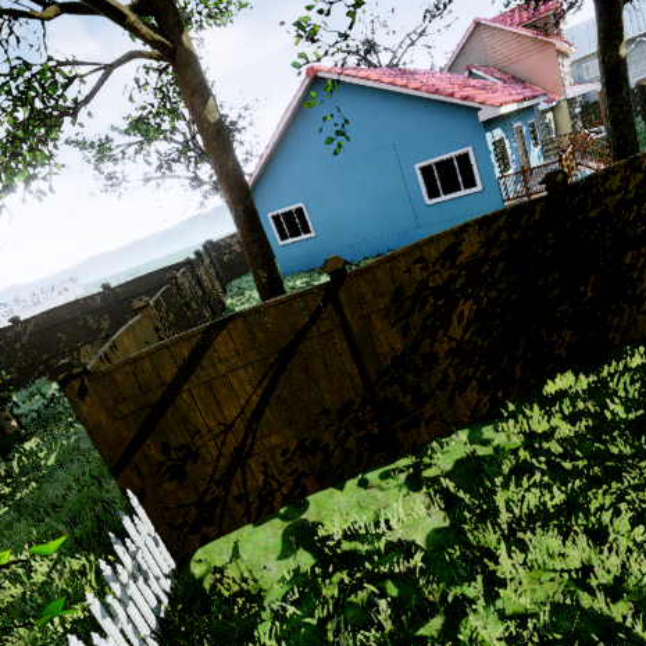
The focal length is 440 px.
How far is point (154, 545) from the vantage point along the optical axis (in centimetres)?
494

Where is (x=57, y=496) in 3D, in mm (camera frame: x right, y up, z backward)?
(-4187, -2742, -7776)

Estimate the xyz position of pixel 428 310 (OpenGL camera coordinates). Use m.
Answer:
(1.26, 0.16, -5.14)

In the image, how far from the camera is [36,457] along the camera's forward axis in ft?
33.1

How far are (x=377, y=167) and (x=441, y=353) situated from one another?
38.0 feet

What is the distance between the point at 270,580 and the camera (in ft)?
14.9

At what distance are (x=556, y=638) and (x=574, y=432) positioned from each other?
7.47 ft

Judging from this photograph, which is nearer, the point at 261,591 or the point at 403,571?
the point at 403,571

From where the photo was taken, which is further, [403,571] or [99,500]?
[99,500]

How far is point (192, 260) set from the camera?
15196 mm

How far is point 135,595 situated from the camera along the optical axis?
13.9 ft

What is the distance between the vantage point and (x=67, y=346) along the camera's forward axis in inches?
676

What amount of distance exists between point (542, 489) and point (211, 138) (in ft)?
22.2

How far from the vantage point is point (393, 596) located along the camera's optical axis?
3.85m

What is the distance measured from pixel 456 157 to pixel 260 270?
8921 millimetres

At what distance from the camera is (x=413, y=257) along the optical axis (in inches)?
195

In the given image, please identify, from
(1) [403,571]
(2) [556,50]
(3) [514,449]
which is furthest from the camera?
(2) [556,50]

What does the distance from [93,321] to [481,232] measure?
15784 mm

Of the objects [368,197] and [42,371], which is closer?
[368,197]

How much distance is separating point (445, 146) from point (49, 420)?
13399 millimetres

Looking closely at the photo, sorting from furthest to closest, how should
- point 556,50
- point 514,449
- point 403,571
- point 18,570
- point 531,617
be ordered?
point 556,50
point 18,570
point 514,449
point 403,571
point 531,617

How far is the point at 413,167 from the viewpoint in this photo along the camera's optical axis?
14.6 meters

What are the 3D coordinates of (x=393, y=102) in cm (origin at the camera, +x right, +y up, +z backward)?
(235, 724, -1394)
